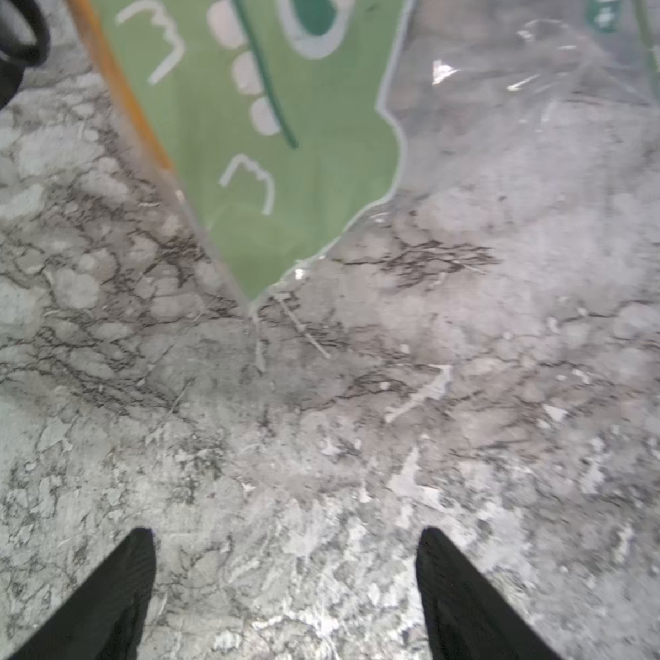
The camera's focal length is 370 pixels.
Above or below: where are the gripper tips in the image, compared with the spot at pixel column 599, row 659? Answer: In the image, the gripper tips are above the spot at pixel column 599, row 659.
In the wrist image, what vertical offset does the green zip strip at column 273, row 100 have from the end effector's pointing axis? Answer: 10.1cm up in the wrist view.
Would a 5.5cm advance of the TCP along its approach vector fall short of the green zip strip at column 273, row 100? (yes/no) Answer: Yes.
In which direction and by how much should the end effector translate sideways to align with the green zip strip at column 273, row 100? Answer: About 0.3cm left.
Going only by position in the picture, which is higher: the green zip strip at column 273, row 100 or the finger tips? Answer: The green zip strip at column 273, row 100 is higher in the picture.
